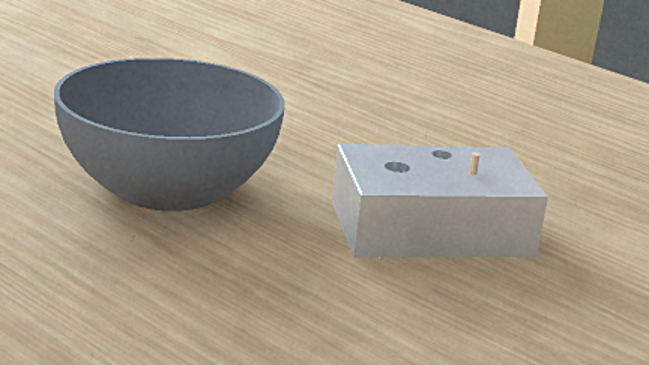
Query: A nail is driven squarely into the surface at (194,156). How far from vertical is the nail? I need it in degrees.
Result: 82°
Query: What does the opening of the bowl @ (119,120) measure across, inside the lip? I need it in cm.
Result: 11.0 centimeters
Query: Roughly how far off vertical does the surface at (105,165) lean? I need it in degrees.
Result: 22°
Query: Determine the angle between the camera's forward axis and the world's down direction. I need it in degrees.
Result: 66°
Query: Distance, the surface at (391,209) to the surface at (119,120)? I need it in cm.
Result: 17.2 centimeters
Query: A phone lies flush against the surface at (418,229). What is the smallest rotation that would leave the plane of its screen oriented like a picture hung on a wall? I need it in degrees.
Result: 0°
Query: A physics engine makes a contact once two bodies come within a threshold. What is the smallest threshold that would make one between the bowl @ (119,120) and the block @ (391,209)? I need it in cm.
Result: 3.1 centimeters
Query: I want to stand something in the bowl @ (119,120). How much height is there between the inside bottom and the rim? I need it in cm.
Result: 4.7 centimeters
